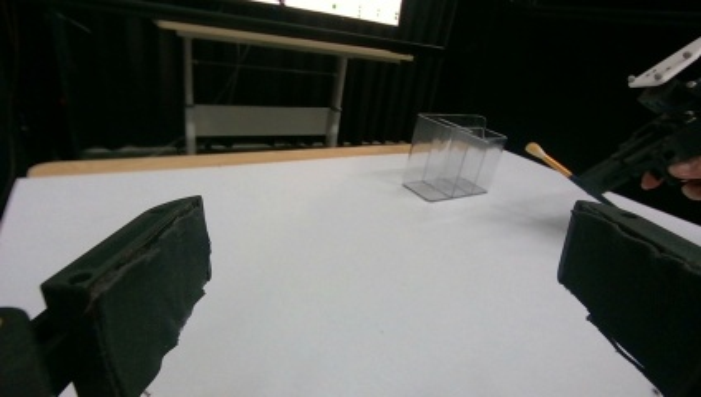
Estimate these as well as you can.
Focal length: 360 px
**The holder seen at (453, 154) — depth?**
Along the camera's viewing axis, the holder seen at (453, 154) is 17.7 in out.

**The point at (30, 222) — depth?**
Along the camera's viewing axis, the point at (30, 222) is 11.9 in out.

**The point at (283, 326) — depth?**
Along the camera's viewing axis, the point at (283, 326) is 9.6 in out.

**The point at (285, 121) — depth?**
Along the camera's viewing axis, the point at (285, 121) is 74.9 in out.

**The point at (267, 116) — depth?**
Along the camera's viewing axis, the point at (267, 116) is 72.5 in out.

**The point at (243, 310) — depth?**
Along the camera's viewing axis, the point at (243, 310) is 9.9 in out.

